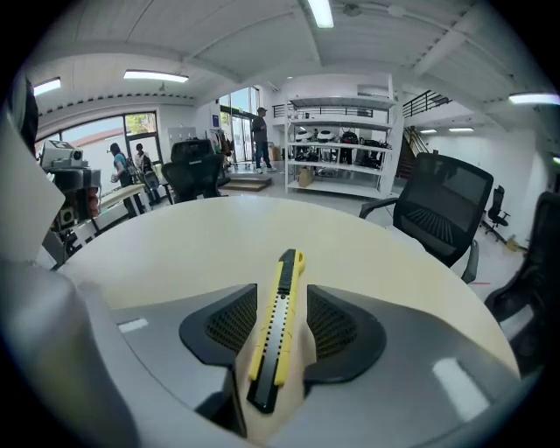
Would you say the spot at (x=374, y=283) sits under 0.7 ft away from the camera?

yes

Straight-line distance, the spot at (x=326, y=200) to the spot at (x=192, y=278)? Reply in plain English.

I'd say 8.3 ft.

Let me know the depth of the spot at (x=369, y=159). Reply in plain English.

I'd say 15.2 ft.

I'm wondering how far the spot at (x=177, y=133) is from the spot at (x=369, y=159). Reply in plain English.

Around 22.2 ft.

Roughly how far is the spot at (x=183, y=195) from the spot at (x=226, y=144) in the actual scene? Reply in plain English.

Somewhere around 14.2 ft.

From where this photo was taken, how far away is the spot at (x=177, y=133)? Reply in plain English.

8.3 ft.

